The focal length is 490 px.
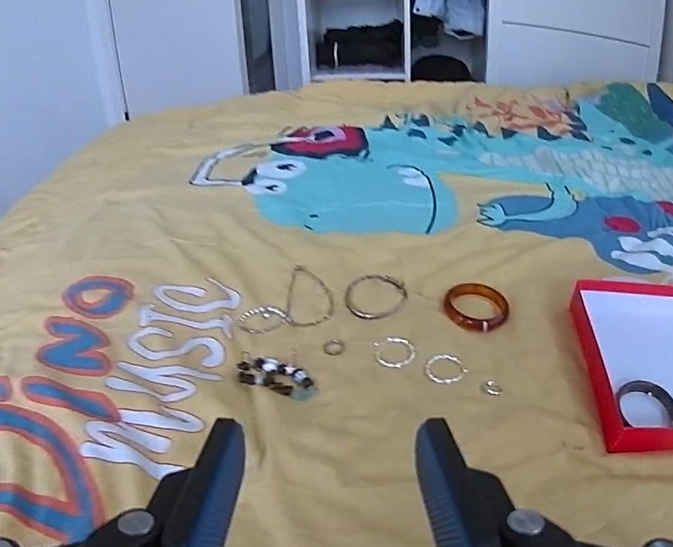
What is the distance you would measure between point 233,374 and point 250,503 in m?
0.150

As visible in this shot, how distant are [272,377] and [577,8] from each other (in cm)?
173.6

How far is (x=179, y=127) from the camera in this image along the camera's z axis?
118.0 centimetres

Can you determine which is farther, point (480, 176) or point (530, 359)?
point (480, 176)

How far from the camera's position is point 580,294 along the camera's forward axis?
0.481 m

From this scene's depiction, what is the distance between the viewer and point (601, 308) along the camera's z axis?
1.666ft

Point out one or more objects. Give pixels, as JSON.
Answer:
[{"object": "amber bangle", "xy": [476, 306]}, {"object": "beaded bracelet", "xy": [275, 375]}, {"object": "dark bangle", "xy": [648, 403]}]

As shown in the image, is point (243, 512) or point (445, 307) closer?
point (243, 512)

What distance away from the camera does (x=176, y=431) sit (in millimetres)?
394

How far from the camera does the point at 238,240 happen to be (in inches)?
26.29

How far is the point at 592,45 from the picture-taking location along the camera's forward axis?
149.8 cm

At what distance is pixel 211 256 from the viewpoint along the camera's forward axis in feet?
2.074

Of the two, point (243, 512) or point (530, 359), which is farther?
point (530, 359)

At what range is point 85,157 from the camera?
3.585ft

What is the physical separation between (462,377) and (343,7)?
1.887 meters

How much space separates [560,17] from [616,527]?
1.730 m

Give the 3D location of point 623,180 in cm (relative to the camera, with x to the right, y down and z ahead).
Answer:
(54.3, -18.4, 79.6)

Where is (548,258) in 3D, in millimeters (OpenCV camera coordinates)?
(279, -23, 599)
